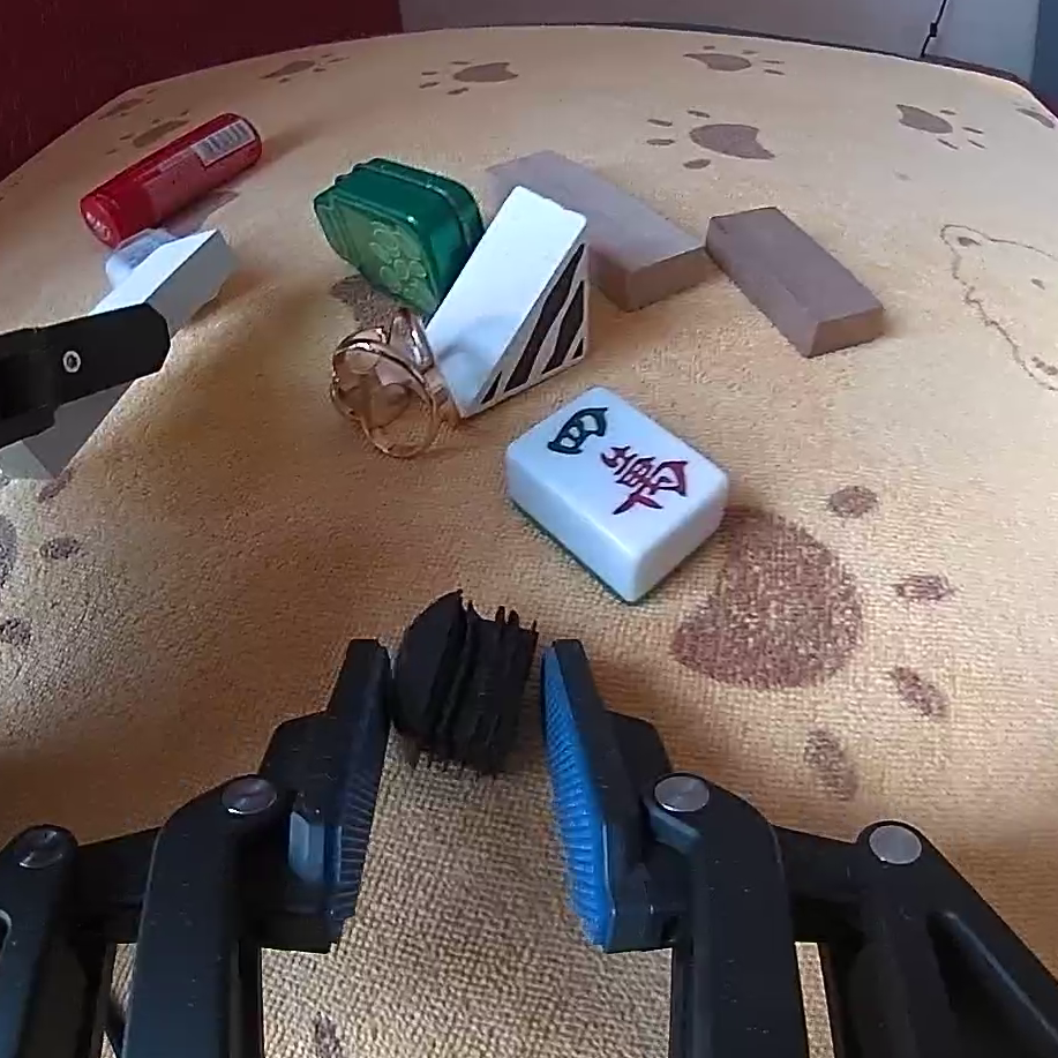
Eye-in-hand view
> Estimate depth: the white block @ x=623, y=493. Reply in plain English.
I'd say 14 centimeters.
> Can you tell whether the white block @ x=623, y=493 is broader than 2 centimeters?
Yes
